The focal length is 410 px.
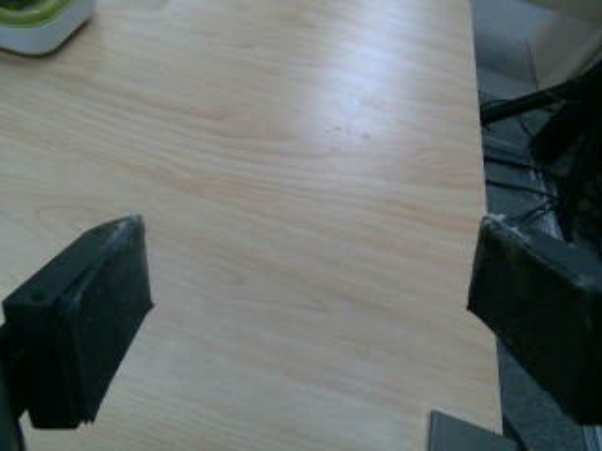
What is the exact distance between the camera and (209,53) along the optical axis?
345mm

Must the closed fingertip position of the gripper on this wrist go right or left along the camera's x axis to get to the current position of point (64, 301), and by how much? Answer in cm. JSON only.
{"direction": "left", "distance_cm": 4.2}

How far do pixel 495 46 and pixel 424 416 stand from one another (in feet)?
6.820

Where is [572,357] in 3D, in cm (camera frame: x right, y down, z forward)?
(4.7, 2.3, 7.2)

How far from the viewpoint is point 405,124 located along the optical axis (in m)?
0.338

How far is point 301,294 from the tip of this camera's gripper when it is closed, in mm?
123

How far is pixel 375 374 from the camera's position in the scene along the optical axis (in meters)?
0.213

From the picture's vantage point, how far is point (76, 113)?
0.278 meters

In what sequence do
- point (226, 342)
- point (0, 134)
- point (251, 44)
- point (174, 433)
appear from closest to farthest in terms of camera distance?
point (174, 433)
point (226, 342)
point (0, 134)
point (251, 44)

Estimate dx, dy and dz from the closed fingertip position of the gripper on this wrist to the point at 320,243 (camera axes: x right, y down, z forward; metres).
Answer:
(0.007, 0.005, 0.142)

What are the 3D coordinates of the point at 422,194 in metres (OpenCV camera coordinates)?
(0.086, -0.022, 0.295)

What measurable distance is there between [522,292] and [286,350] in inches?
5.81

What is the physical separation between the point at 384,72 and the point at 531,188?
117.7 centimetres

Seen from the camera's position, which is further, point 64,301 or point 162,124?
point 162,124

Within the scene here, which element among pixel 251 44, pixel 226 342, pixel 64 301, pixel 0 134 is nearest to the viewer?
pixel 64 301

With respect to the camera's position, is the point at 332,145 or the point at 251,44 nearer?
the point at 332,145

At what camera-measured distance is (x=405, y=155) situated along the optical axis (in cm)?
31.6

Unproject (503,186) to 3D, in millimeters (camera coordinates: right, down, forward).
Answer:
(647, -124, 1329)

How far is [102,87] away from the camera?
0.298 meters

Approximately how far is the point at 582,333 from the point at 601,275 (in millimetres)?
11

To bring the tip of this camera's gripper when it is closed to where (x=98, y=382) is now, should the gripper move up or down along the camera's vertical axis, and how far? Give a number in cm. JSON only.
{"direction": "down", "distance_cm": 2.2}

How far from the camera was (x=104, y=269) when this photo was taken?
0.075 metres

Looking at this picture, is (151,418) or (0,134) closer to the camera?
(151,418)

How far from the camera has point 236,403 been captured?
7.57 inches

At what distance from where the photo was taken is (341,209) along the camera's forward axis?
272mm

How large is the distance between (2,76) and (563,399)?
365 millimetres

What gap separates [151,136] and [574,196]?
1315mm
